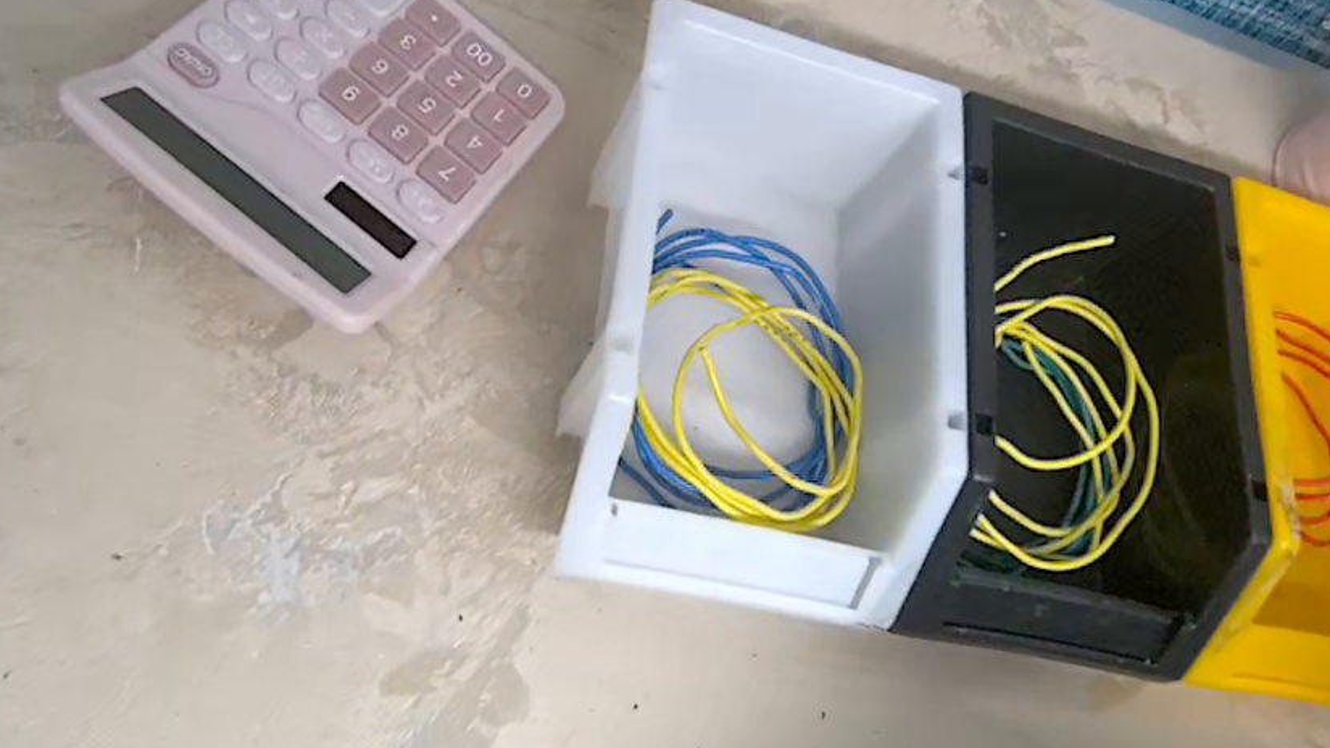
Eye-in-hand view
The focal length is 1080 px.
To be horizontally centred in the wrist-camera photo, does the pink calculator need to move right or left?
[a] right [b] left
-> [a]
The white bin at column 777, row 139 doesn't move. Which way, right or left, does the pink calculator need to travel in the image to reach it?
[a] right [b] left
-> [a]
